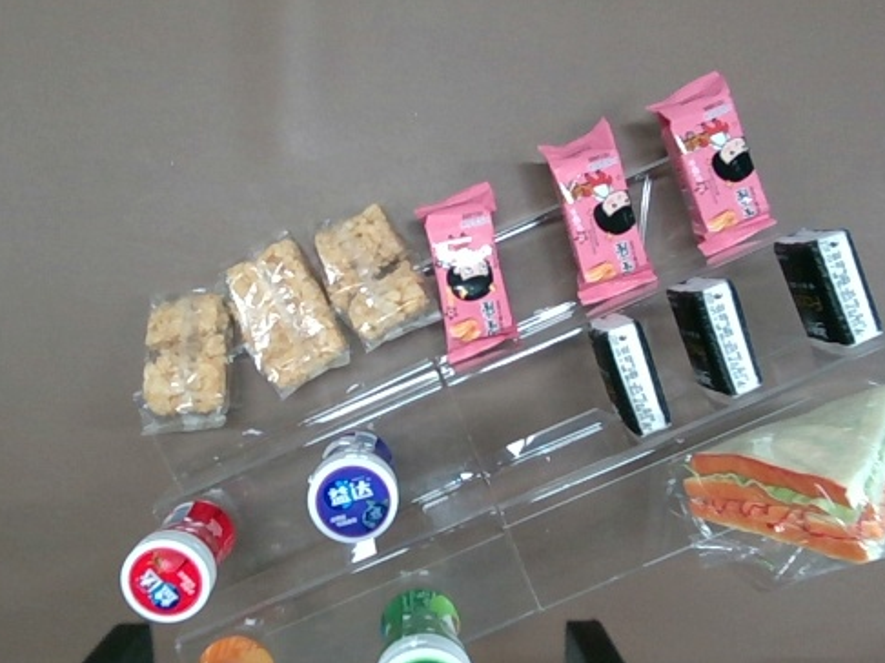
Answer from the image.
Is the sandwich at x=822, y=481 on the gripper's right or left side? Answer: For the sandwich at x=822, y=481, it's right.
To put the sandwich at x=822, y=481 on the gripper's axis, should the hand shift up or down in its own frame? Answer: You'd move down.
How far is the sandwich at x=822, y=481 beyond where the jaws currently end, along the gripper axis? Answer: 0.202 metres from the fingertips.
